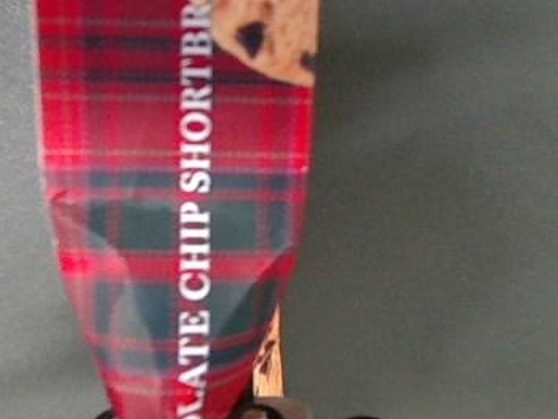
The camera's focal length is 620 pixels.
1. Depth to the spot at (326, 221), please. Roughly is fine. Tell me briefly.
19 cm from the camera.
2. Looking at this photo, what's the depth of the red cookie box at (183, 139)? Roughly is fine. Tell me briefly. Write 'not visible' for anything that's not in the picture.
That's 8 cm.
